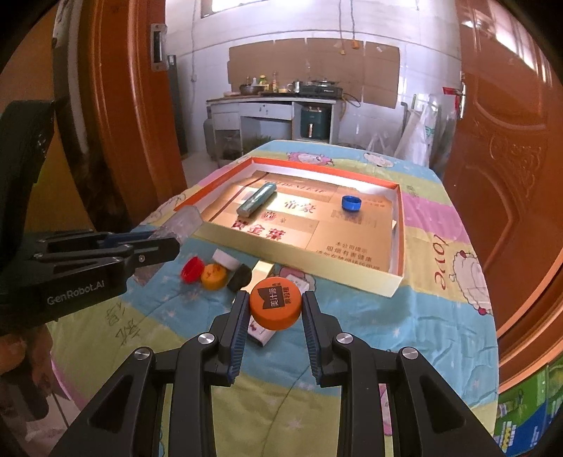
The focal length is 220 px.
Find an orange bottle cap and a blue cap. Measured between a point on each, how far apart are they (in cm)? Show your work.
Orange bottle cap: at (214, 276), depth ≈ 22.0 cm
Blue cap: at (350, 204), depth ≈ 30.0 cm
Offset in the image plane ≈ 19.5 cm
Depth offset = 30.0 − 22.0 = 8.0 cm
Total distance = √(offset in the image plane² + depth offset²) = √(19.5² + 8.0²) = 21.1 cm
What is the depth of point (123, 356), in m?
0.150
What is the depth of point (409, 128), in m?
1.191
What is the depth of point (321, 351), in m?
0.070
